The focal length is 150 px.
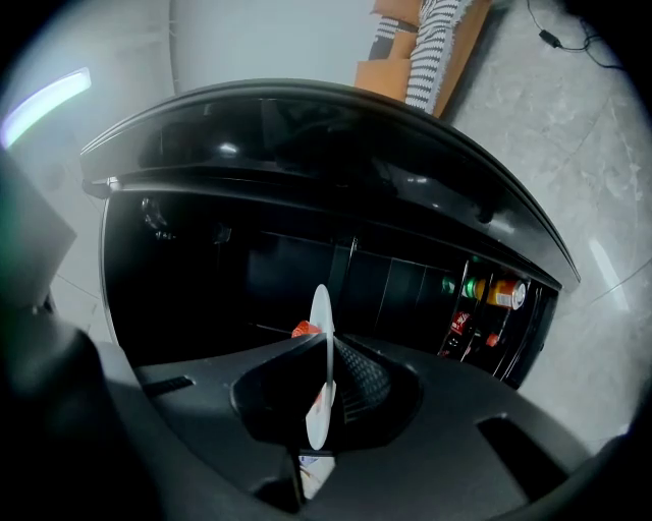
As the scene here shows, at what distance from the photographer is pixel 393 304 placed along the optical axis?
16.98 inches

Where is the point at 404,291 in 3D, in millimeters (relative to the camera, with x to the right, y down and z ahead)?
(228, 96, 430)

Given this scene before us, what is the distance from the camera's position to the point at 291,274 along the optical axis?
420 millimetres

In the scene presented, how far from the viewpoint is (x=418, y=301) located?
1.428 ft

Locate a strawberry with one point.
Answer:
[304, 328]

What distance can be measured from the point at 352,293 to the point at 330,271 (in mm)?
89

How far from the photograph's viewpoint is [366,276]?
1.381ft

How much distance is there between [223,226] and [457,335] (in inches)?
25.15

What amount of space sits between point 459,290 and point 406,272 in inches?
10.58

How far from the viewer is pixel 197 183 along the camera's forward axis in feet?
0.301

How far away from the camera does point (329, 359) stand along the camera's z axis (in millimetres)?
93

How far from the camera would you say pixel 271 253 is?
1.348ft

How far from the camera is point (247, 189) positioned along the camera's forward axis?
96 millimetres

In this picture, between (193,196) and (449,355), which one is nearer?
(193,196)

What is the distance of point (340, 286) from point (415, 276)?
0.230 m

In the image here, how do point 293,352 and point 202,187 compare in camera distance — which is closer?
point 293,352

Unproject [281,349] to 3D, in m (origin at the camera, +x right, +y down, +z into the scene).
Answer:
(-0.024, 0.046, 0.070)
